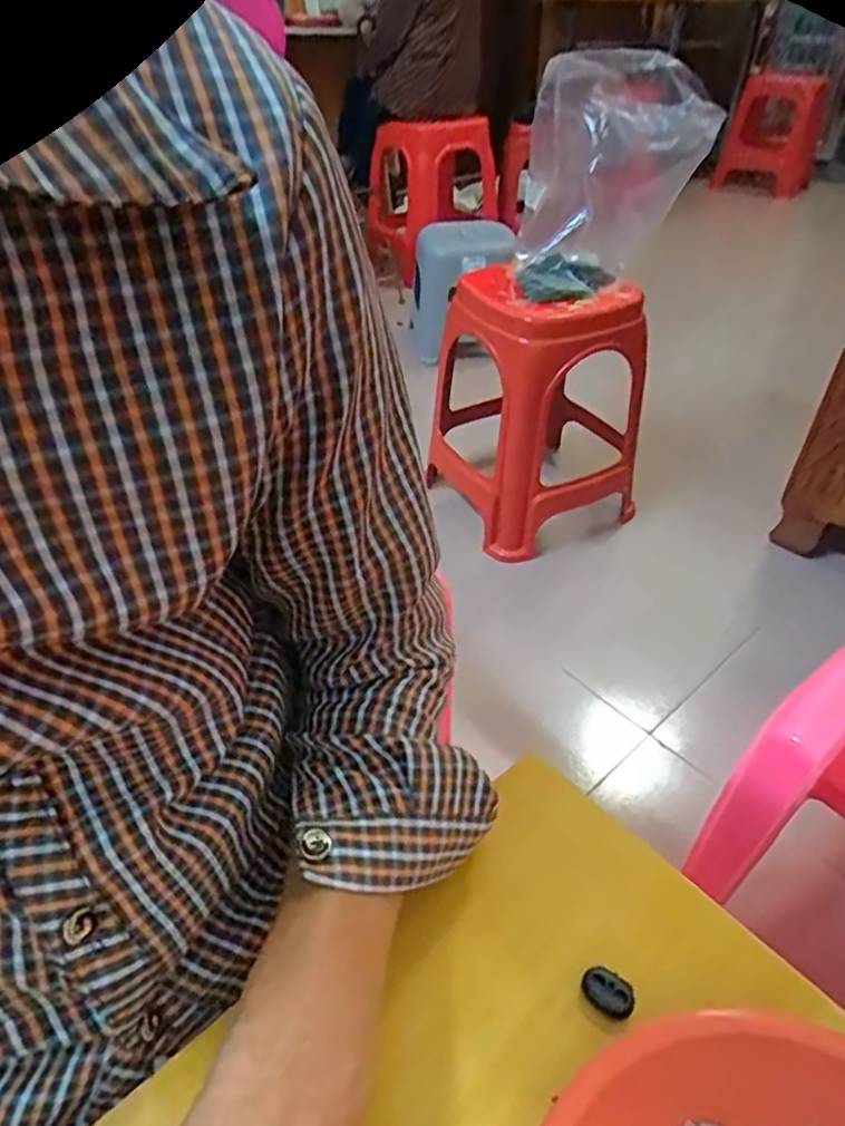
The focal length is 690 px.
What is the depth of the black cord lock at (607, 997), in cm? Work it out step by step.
Endpoints: (583, 974), (633, 1012)
Real size ~ 2.6 cm
Apparent size = sqrt((633 - 583)**2 + (1012 - 974)**2) = 63 px
Depth = focal length * real size / apparent size = 690 * 2.6 / 63 = 28.5 cm
